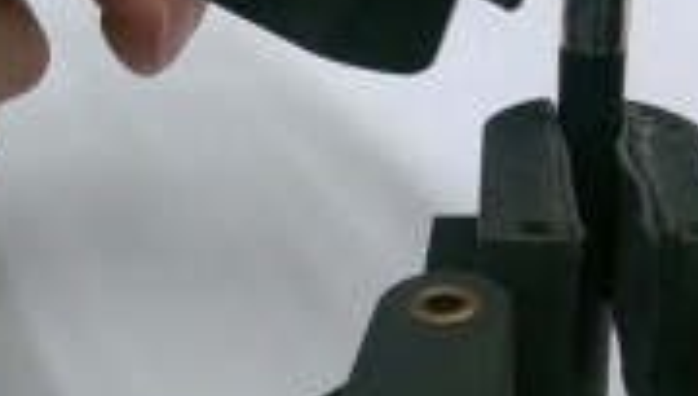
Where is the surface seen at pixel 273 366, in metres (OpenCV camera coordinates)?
(-0.016, 0.038, 0.197)

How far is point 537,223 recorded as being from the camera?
0.256 ft

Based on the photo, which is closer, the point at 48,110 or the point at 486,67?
the point at 48,110

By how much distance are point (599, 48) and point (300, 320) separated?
0.426ft

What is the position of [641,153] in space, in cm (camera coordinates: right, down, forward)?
(3.3, -0.5, 9.1)

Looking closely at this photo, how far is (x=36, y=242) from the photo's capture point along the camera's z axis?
229 millimetres

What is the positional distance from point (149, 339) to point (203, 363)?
1.5 centimetres

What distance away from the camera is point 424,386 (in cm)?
6.3

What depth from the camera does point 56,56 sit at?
0.969ft

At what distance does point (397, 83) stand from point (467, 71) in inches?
1.04

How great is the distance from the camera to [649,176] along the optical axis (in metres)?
0.086

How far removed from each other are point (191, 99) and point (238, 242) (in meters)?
0.068

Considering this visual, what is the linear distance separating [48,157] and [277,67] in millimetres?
77

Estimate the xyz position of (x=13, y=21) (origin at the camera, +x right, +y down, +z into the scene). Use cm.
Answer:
(-6.0, -3.3, 16.7)

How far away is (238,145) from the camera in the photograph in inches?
10.24

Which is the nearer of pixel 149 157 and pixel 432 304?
pixel 432 304

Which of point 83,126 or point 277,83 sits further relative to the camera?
point 277,83

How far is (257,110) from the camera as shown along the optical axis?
0.896 feet

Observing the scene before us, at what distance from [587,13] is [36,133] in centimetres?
20.6

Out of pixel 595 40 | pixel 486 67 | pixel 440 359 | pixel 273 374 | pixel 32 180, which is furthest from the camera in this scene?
pixel 486 67

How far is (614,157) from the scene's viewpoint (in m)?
0.096

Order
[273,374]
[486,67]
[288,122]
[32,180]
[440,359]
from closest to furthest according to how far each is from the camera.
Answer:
[440,359]
[273,374]
[32,180]
[288,122]
[486,67]

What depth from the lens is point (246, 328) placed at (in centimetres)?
20.6
